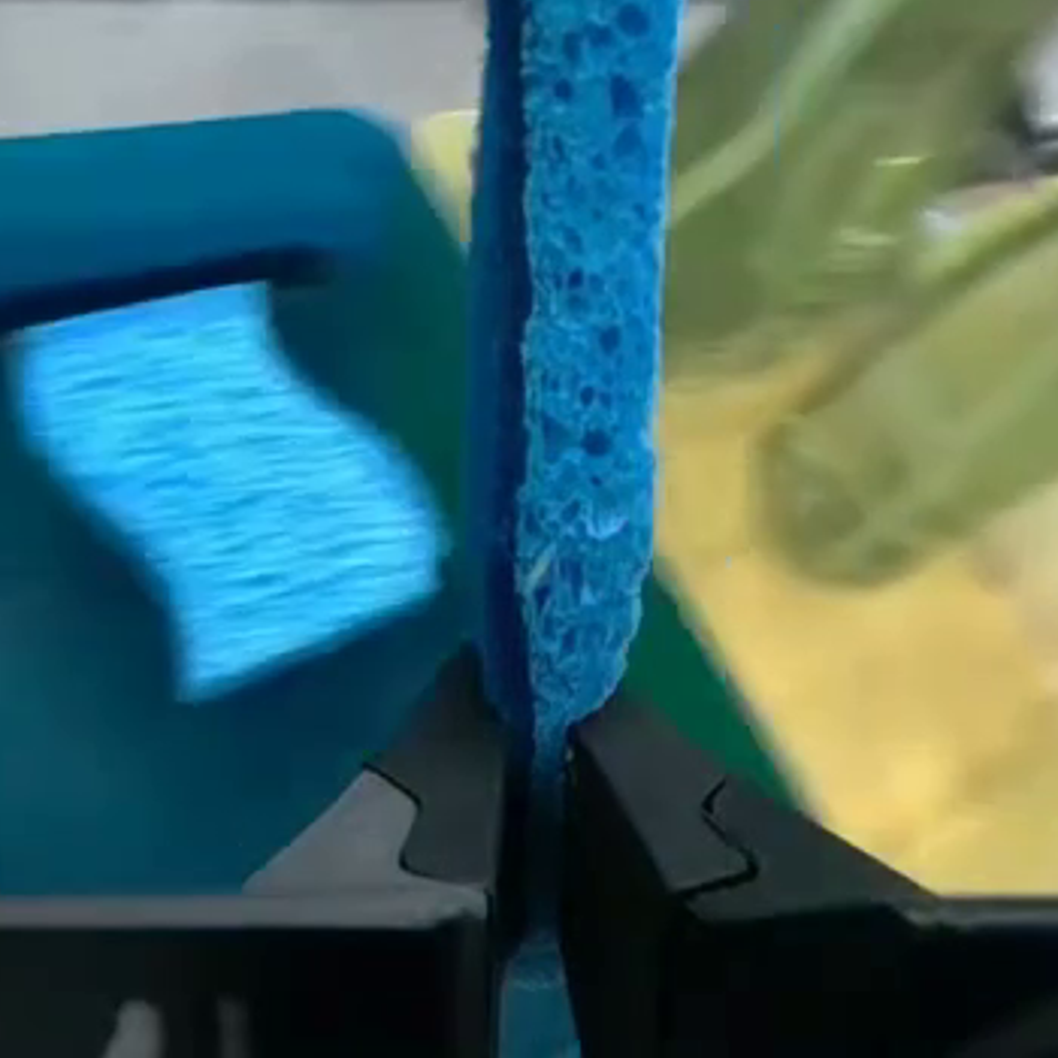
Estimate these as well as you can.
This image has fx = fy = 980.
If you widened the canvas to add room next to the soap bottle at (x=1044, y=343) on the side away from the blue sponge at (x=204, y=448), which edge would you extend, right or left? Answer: right
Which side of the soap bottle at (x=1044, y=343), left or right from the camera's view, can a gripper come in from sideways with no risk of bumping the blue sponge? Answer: right
